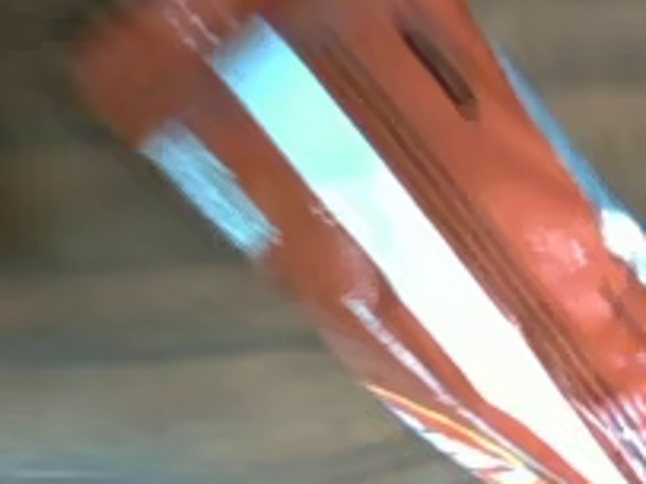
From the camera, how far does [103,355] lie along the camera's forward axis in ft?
0.49

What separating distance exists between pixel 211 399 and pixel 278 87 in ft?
0.15

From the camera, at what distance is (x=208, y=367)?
15.6 centimetres

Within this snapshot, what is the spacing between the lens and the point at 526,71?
0.18 m

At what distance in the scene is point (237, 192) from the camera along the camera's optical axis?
0.15 meters

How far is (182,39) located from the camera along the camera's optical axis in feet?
0.48

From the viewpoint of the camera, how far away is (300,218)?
0.16 m

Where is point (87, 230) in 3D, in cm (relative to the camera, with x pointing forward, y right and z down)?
(14.9, -3.5, -0.2)

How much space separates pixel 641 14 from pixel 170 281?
0.304 feet

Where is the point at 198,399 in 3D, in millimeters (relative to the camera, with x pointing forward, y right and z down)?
(156, -19, 24)

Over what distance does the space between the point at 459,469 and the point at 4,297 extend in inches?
3.17

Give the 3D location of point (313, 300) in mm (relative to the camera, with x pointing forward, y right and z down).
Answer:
(159, -2, 9)

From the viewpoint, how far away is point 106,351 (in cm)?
15.0

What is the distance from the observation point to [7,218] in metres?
0.14

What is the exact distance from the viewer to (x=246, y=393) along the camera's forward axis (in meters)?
0.16
